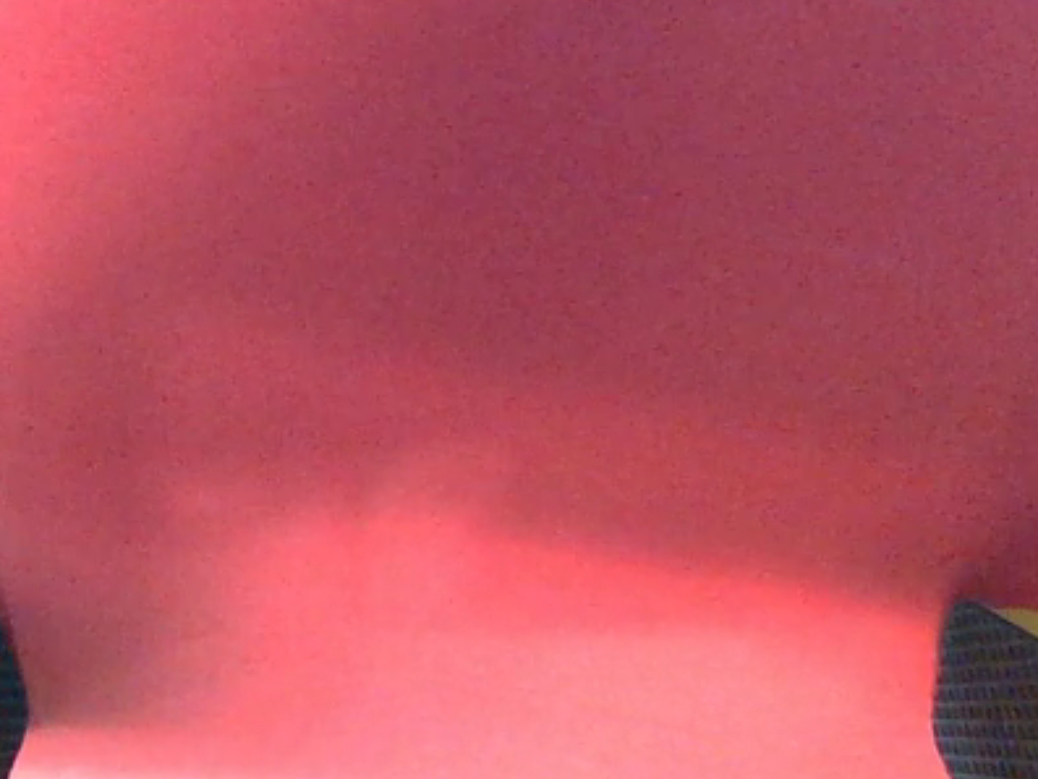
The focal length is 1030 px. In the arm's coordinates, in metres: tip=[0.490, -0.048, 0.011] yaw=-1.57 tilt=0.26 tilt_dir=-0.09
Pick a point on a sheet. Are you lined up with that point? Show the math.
Sheet: pixel (453, 165)
Where the gripper would land: (471, 650)
Error right in the image ≈ -0.001 m
Error up in the image ≈ 0.046 m
Image right, in the arm's axes = (cos(yaw), sin(yaw)) = (cos(-1.57), sin(-1.57)) = (0.001, -1.000)
Image up, in the arm's axes = (-sin(yaw), cos(yaw)) = (1.000, 0.001)
Move = error right × image right + error up × image up = -0.001 × (0.001, -1.000) + 0.046 × (1.000, 0.001) = (0.046, 0.001) m
New position = tip + move = (0.490, -0.048) + (0.046, 0.001) = (0.536, -0.047) m
Distance to move = √(0.046² + 0.001²) = 0.046 m
Lined up (within 0.02 m)? 0.046 ≥ 0.02, so no
